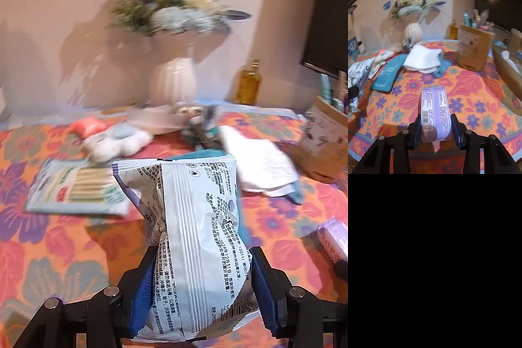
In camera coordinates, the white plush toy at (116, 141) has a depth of 0.275 m.
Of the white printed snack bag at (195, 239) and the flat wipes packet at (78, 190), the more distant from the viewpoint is the flat wipes packet.
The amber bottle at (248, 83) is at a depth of 0.487 m.
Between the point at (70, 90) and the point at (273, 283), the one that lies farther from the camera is the point at (70, 90).
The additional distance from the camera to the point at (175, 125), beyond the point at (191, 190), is 0.187 m.
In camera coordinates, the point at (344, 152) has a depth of 0.240 m.
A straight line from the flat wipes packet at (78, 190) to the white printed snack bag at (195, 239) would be 0.176 m long.
